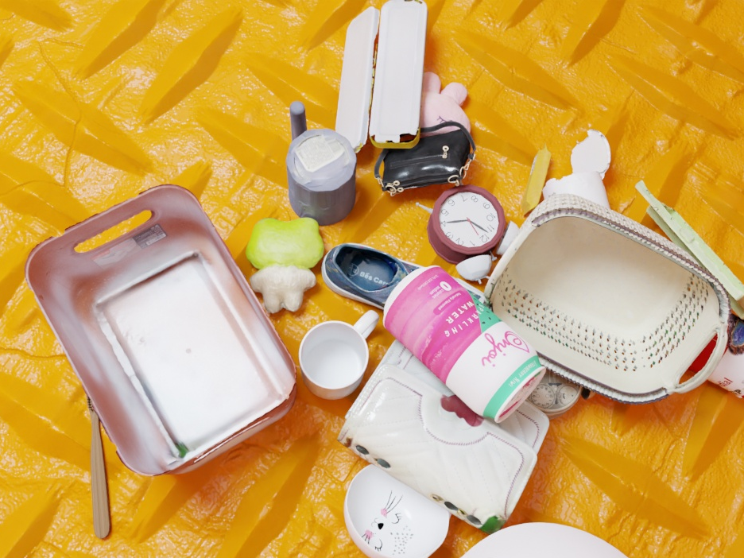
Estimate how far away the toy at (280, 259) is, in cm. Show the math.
Edges: (275, 218), (275, 313)
True span across the line of sight: about 11.2 cm
Span in the image = 313 - 218 = 95 px
Focal length: about 730 px
Distance from the camera = focal length * true span / span in the image = 730 * 11.2 / 95 = 86.1 cm
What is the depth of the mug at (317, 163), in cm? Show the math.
Edges: (301, 103), (300, 217)
True span across the line of sight: about 13.6 cm
Span in the image = sqrt((301 - 300)^2 + (217 - 103)^2) = 114 px
Distance from the camera = focal length * true span / span in the image = 730 * 13.6 / 114 = 87.1 cm
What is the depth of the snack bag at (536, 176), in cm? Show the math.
Edges: (545, 146), (526, 214)
True span across the line of sight: about 9.2 cm
Span in the image = sqrt((545 - 526)^2 + (214 - 146)^2) = 71 px
Distance from the camera = focal length * true span / span in the image = 730 * 9.2 / 71 = 94.6 cm
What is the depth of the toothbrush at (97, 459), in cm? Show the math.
Edges: (89, 398), (100, 539)
True span across the line of sight: about 15.4 cm
Span in the image = sqrt((100 - 89)^2 + (539 - 398)^2) = 141 px
Distance from the camera = focal length * true span / span in the image = 730 * 15.4 / 141 = 79.7 cm
